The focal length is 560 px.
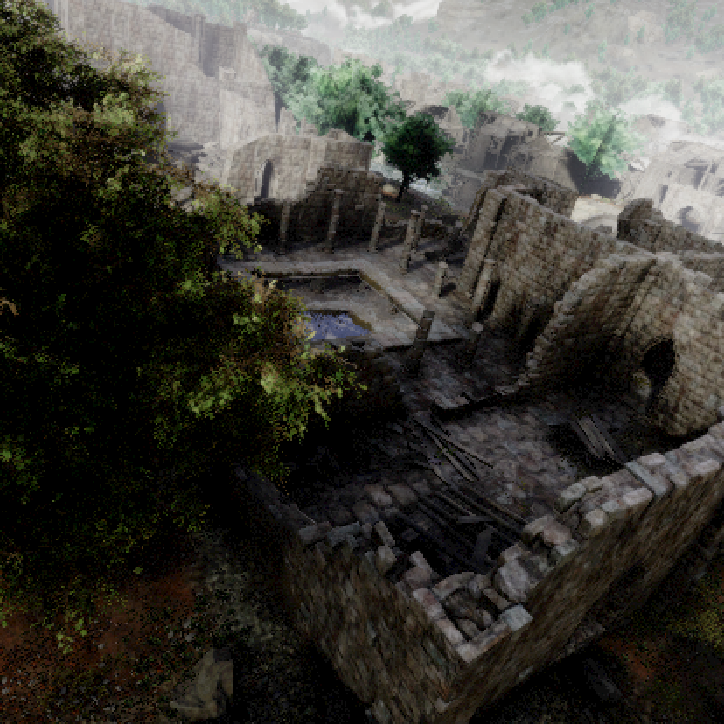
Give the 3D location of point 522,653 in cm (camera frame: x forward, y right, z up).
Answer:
(1094, 319, -578)

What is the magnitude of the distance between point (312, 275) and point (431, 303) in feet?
23.5

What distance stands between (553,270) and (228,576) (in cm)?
2268

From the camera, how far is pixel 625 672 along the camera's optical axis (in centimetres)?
1420

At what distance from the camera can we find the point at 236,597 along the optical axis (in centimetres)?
1477

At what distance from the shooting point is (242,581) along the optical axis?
15213 mm

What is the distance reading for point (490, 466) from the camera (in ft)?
67.9

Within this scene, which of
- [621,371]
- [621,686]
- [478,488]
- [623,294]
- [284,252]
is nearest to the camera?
[621,686]

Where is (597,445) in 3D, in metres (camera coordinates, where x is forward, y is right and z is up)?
(22.64, 9.73, -3.41)

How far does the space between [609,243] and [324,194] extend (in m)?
18.6

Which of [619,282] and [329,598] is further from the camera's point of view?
[619,282]

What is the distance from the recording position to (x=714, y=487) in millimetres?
12207

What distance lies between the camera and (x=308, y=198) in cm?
3663

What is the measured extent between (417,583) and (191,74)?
6197cm

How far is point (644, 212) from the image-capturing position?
40.0 m

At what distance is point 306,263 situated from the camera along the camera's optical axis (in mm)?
33654

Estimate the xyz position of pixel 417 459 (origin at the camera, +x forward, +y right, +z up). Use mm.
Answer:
(20034, 2014, -3481)

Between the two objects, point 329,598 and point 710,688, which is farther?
point 710,688

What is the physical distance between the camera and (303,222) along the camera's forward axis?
3739 cm

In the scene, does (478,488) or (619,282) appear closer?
(478,488)

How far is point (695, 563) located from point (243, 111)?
57.0 metres

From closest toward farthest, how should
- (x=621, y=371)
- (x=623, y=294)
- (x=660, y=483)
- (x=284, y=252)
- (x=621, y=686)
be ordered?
1. (x=660, y=483)
2. (x=621, y=686)
3. (x=623, y=294)
4. (x=621, y=371)
5. (x=284, y=252)

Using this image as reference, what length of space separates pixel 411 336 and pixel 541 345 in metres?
6.54
